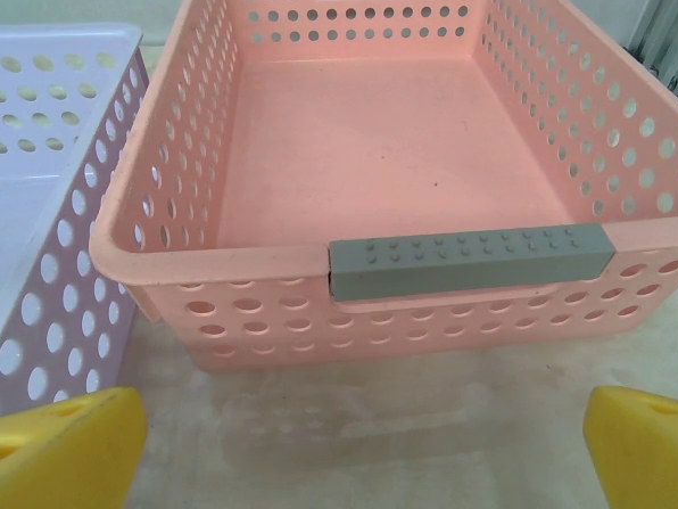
If the end effector wanted to touch the pink plastic basket at (461,104), how should it shift along each of its own axes, in millimeters?
=> 70 millimeters right, 21 millimeters up, 263 millimeters forward.
To point the jaws dead-on at the lilac basket at (74,81), how much should they move horizontally and vertically in the gripper frame, in millimeters?
=> 152 millimeters left, 47 millimeters up.
How far is the lilac basket at (74,81) beyond where the jaws currently end, along the gripper axis, in millimeters?
=> 177 millimeters.
